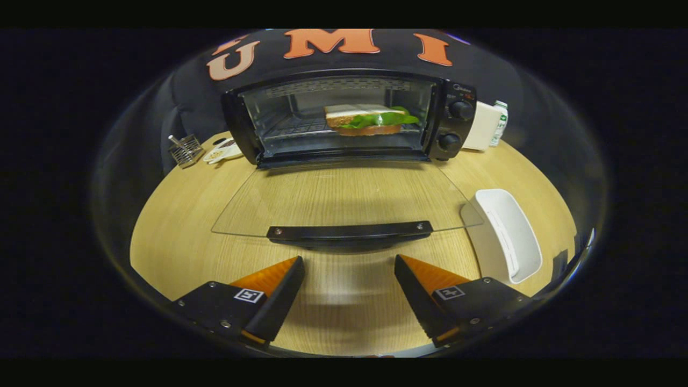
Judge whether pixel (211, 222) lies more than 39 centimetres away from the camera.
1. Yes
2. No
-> 2
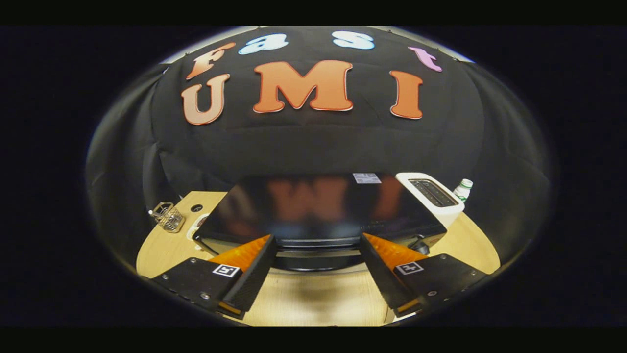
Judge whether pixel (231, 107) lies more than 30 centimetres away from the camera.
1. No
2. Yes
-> 2
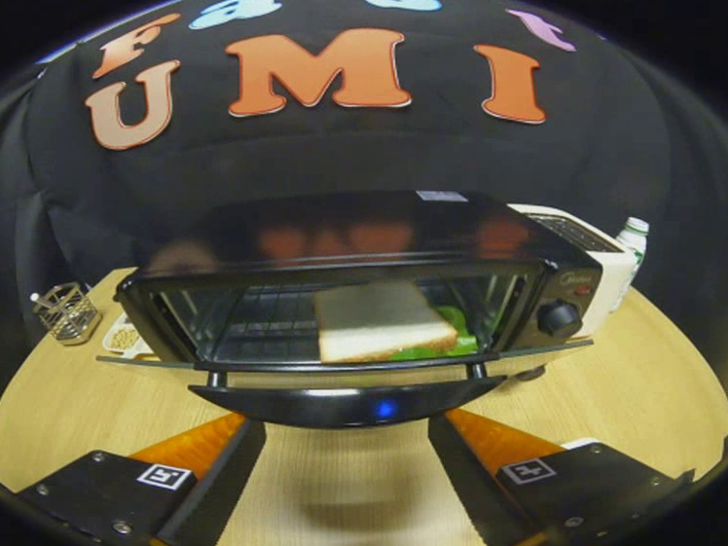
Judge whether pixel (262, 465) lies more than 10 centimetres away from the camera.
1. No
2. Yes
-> 2
